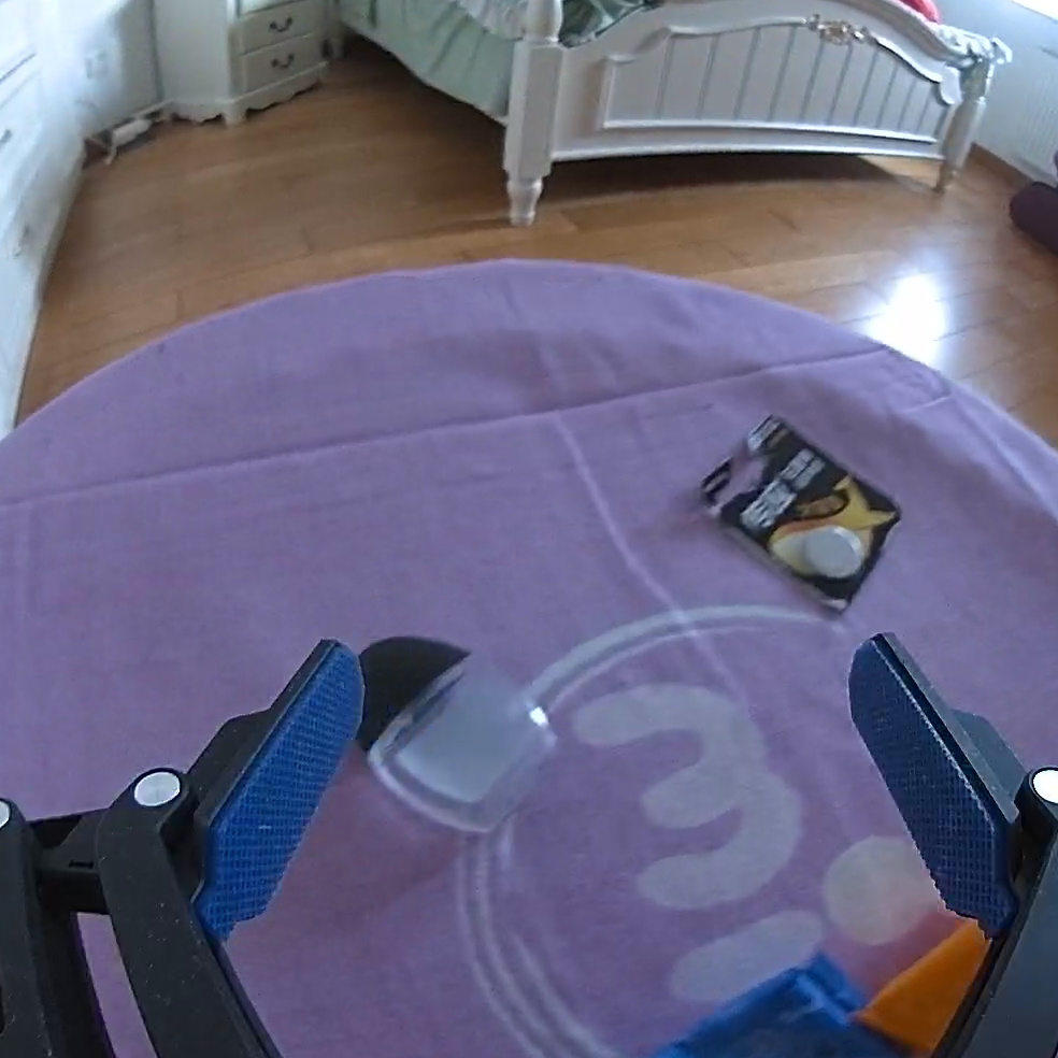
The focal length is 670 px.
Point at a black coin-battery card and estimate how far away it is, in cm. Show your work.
Location: (804, 513)
Endpoints: (731, 455), (877, 563)
Size in the image = √((877 - 731)² + (563 - 455)²) = 182 px
True size ≈ 6.4 cm
Distance = focal length × true size / size in the image = 670 × 6.4 / 182 = 23.6 cm
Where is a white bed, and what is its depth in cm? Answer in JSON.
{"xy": [702, 40], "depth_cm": 132.8}
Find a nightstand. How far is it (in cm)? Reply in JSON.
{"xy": [251, 29], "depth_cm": 167.9}
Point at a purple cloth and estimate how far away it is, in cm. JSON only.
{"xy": [165, 534], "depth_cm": 17.2}
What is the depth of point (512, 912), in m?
0.131
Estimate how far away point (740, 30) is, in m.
1.347
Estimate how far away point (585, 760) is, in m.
0.159
